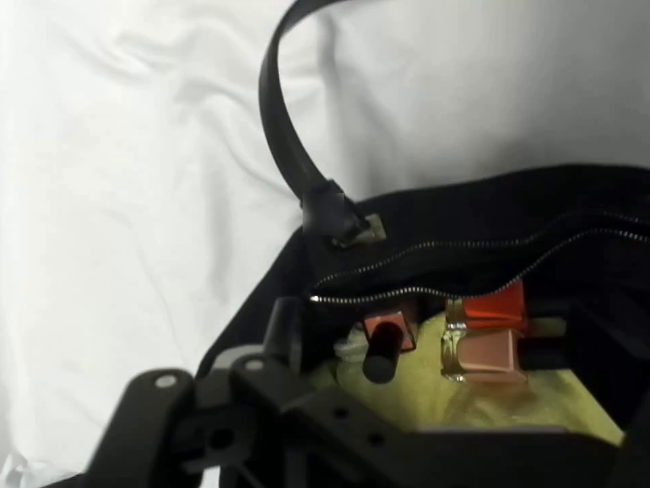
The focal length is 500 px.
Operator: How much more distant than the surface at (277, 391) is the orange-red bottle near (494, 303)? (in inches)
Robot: 6 inches
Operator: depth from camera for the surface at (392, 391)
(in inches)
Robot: 12 inches
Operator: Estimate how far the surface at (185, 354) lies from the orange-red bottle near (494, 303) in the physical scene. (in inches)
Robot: 10 inches
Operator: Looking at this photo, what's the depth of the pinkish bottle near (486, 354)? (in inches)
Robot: 11 inches
